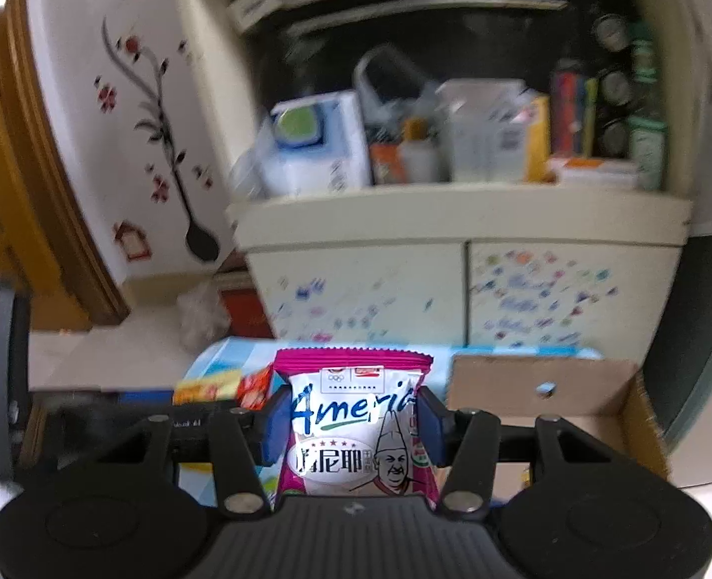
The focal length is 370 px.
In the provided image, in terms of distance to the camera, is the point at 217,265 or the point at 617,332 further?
the point at 217,265

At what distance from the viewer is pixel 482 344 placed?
0.432 meters

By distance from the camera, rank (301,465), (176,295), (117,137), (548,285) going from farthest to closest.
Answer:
(176,295) → (117,137) → (548,285) → (301,465)

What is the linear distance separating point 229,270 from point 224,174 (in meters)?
0.330

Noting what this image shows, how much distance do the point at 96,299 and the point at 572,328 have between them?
142.4cm

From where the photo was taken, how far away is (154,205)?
1020 mm

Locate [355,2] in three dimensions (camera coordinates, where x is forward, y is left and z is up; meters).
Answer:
(0.312, 0.000, 0.310)

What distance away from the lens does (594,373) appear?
0.284 metres

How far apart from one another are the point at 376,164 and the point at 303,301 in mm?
192

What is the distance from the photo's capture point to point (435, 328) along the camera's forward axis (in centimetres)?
43.7

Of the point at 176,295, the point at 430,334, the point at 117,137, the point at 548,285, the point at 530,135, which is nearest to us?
the point at 530,135

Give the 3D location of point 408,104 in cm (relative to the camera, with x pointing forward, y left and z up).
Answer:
(38.8, -6.0, 21.4)

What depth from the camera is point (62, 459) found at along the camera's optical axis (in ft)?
0.352

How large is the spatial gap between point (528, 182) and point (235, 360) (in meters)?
0.430

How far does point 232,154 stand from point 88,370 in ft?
3.493

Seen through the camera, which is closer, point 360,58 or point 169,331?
point 360,58

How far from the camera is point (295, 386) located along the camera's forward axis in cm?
13.1

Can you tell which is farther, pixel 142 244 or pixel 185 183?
pixel 142 244

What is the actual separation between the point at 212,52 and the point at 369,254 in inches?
11.78

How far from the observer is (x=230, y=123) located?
0.385 m

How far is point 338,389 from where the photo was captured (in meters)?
0.131

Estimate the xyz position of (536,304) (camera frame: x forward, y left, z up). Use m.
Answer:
(0.384, -0.204, -0.015)

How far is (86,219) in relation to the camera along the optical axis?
1.037m
